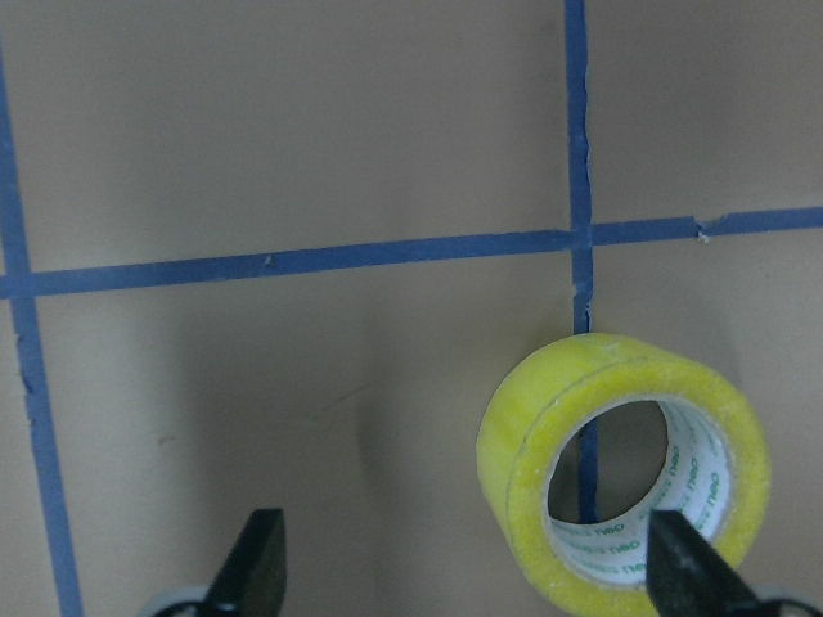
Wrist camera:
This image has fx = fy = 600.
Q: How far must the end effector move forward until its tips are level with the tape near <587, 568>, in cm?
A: Approximately 8.1 cm.
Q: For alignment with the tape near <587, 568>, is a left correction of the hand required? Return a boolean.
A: false
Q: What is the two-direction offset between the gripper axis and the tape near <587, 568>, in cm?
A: 5.8 cm right; 5.9 cm down.
